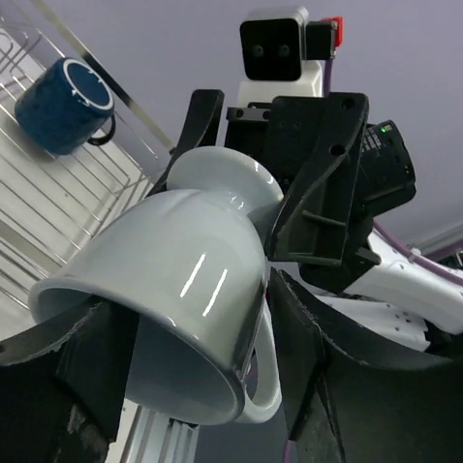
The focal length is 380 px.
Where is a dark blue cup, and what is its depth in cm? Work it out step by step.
Pixel: (65, 107)
Edges: (39, 144), (103, 80)
Size in the image = √((103 − 39)² + (144 − 80)²) = 91 px
True size ≈ 11.1 cm
Depth = focal length × true size ÷ size in the image = 380 × 11.1 ÷ 91 = 46.4 cm
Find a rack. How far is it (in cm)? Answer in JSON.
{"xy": [2, 210], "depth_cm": 40.3}
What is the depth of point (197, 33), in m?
0.57
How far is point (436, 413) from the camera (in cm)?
4.1
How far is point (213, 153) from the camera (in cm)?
17.4
